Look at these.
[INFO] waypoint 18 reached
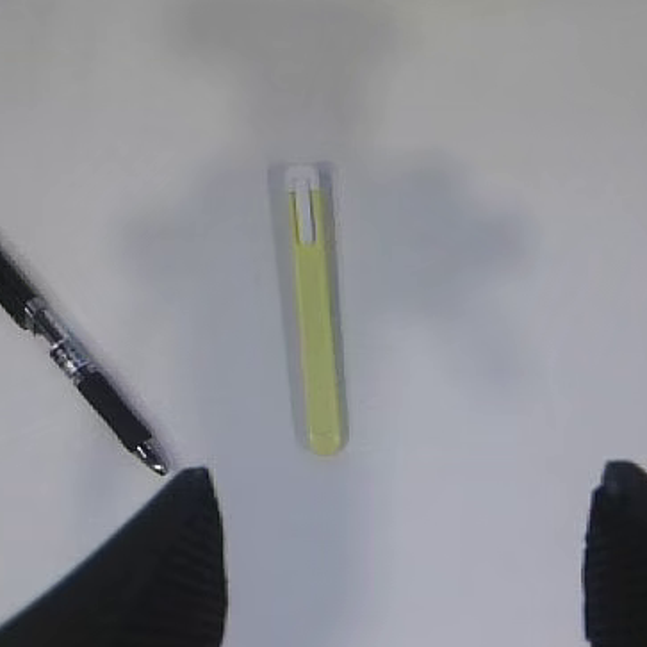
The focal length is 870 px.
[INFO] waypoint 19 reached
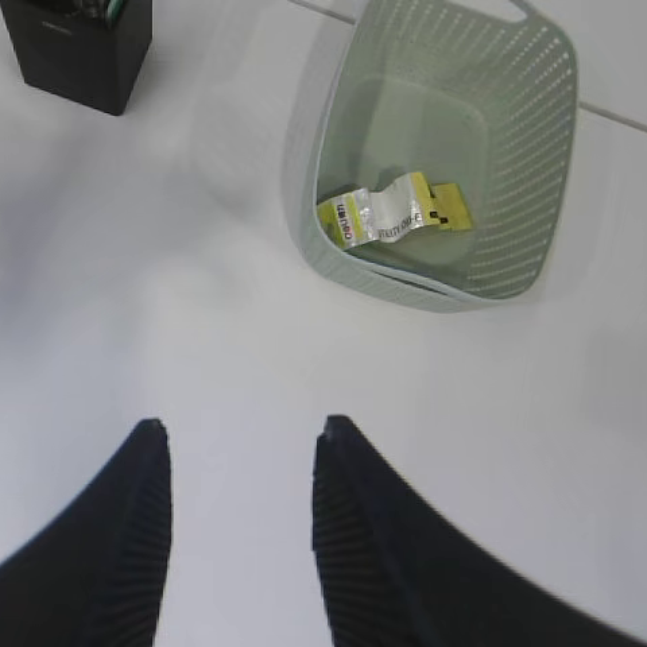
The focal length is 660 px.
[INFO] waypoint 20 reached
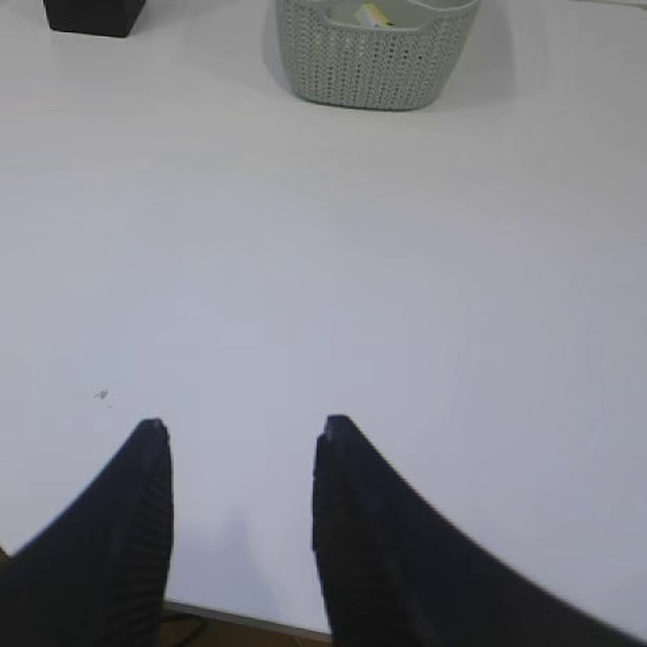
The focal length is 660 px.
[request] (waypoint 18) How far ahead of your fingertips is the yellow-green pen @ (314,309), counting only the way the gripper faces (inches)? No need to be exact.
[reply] 10 inches
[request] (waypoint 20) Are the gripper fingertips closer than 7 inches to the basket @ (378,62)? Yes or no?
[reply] no
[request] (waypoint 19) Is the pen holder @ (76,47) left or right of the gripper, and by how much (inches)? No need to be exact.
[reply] 4 inches left
